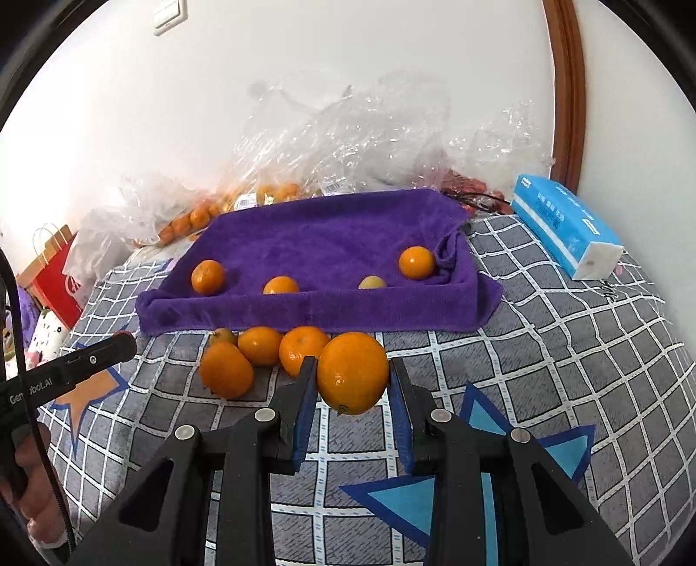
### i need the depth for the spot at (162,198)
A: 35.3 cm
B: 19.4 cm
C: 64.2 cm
A

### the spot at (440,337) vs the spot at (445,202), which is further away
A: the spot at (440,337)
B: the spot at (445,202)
B

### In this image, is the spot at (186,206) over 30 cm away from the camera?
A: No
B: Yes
B

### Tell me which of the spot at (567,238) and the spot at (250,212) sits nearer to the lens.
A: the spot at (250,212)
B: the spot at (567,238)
B

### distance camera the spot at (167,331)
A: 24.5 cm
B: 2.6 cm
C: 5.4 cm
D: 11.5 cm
A

